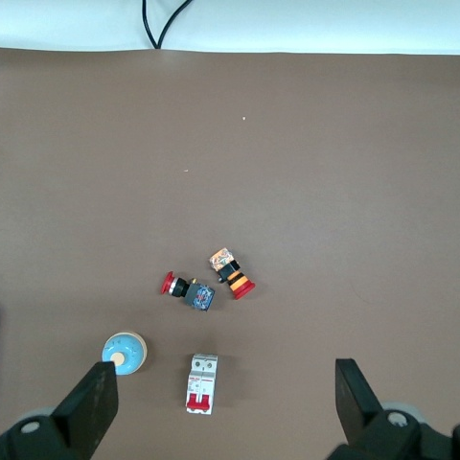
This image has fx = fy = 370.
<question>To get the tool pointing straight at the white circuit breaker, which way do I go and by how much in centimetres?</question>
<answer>The gripper is lined up with the white circuit breaker once it moves 5.3cm to the left and 18.5cm down.</answer>
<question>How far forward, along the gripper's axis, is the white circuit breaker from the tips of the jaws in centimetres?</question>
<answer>Along where the gripper points, the separation between its tips and the white circuit breaker is 33.3cm.</answer>
